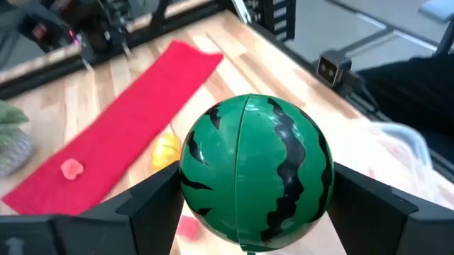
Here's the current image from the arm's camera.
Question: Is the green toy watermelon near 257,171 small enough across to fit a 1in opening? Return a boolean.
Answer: false

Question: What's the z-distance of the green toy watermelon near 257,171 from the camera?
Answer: Looks like 2.8in.

